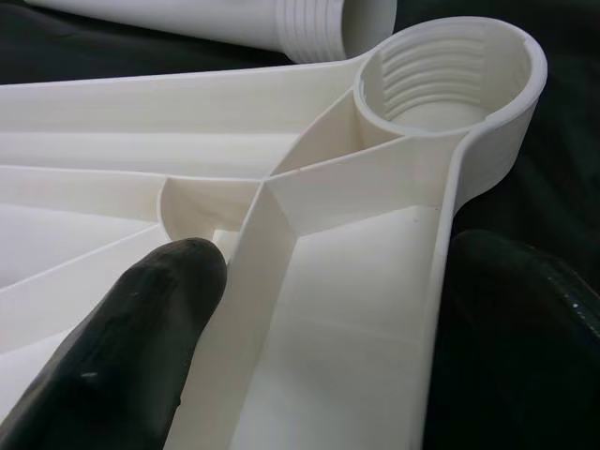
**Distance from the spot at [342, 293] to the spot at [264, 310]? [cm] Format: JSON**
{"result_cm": 2.6}

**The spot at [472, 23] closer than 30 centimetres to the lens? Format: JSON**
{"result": true}

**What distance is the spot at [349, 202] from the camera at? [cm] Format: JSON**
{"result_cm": 12.7}

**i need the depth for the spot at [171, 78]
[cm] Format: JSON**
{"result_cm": 18.0}

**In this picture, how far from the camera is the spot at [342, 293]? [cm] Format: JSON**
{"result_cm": 12.3}

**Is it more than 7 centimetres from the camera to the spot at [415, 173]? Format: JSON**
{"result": true}

